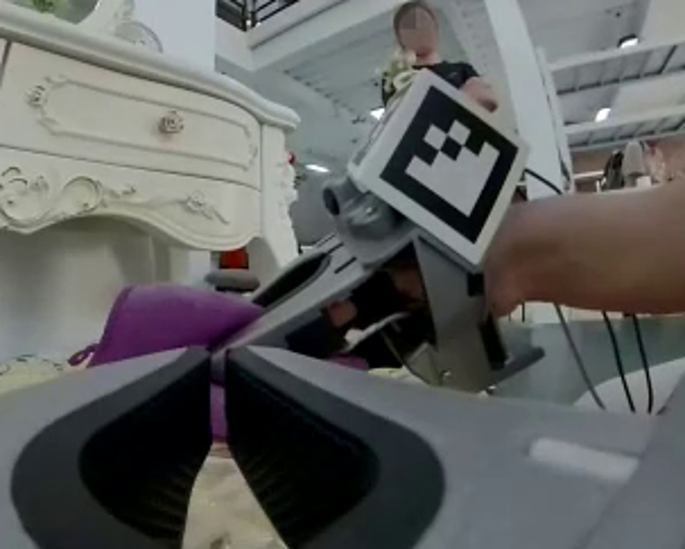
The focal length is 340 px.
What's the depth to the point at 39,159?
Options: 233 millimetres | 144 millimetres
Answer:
233 millimetres
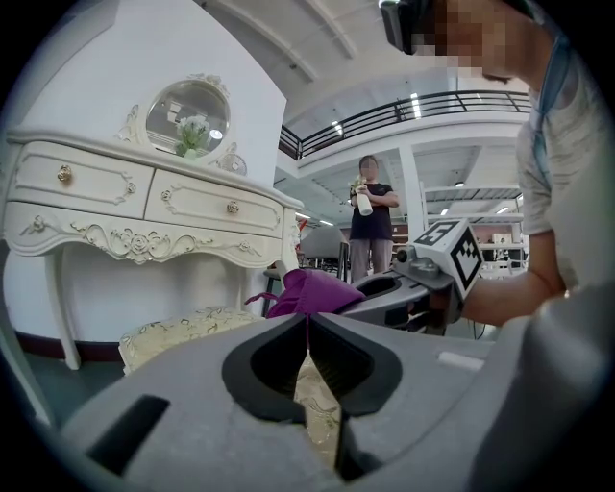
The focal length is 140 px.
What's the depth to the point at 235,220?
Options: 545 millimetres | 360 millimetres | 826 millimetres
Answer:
360 millimetres
